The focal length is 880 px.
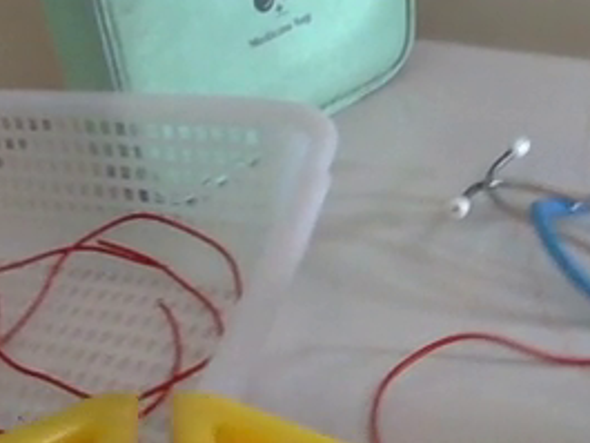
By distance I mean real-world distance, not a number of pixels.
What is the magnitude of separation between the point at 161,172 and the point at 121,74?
63 millimetres

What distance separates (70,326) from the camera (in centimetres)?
50.2

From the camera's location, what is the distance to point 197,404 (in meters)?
0.089

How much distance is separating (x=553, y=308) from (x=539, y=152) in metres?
0.141

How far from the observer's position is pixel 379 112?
656 millimetres

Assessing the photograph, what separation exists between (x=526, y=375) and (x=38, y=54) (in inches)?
18.86

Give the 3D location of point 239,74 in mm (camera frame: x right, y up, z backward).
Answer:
(-36, 96, -572)

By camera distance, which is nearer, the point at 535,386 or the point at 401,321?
the point at 535,386

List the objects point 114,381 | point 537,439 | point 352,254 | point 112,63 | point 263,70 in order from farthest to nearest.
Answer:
point 263,70 > point 352,254 > point 112,63 > point 114,381 > point 537,439

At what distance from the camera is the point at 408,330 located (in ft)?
1.594

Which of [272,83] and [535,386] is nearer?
[535,386]

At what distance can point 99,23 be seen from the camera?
0.486 metres

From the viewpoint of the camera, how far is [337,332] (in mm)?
491

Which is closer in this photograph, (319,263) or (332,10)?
(319,263)

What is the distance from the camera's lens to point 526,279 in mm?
506

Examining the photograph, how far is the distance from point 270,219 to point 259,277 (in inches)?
5.24

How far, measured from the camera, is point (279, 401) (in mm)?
457

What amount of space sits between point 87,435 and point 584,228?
0.482 meters

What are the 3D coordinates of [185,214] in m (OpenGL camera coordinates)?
(-0.065, 0.004, -0.526)

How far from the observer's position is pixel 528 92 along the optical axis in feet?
2.141

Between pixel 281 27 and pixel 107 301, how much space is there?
0.214 meters

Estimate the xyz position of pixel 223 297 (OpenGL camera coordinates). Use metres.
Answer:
(-0.041, -0.043, -0.509)

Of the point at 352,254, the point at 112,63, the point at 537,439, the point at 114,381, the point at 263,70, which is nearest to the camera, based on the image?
the point at 537,439
